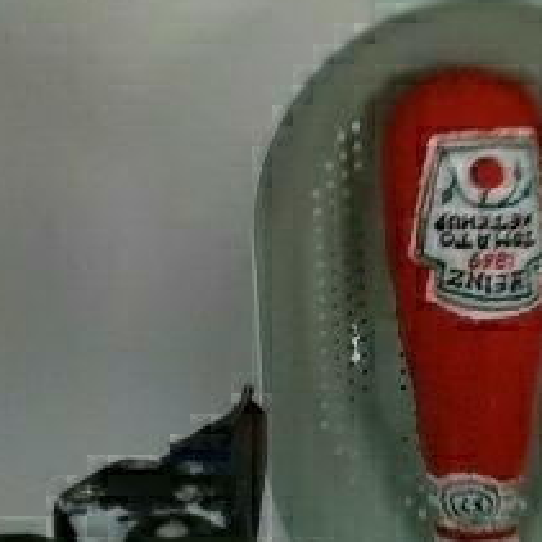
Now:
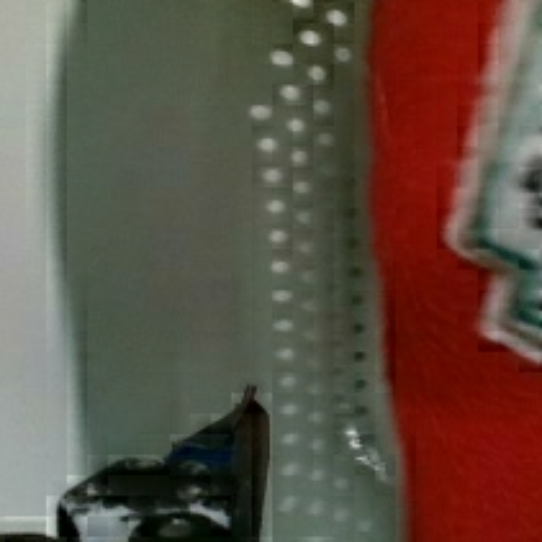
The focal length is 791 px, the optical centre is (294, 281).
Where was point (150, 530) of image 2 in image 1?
on the gripper
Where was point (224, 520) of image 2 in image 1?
on the gripper
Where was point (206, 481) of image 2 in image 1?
on the gripper
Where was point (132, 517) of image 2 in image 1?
on the gripper
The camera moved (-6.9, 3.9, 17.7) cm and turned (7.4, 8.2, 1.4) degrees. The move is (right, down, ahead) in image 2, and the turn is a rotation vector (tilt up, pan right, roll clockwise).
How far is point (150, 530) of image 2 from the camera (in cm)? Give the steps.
Same point in image 1: it moves with the camera, so can't triangulate
Depth ≈ 10.0 cm
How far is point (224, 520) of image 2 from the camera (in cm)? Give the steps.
Same point in image 1: it moves with the camera, so can't triangulate
Depth ≈ 11.0 cm
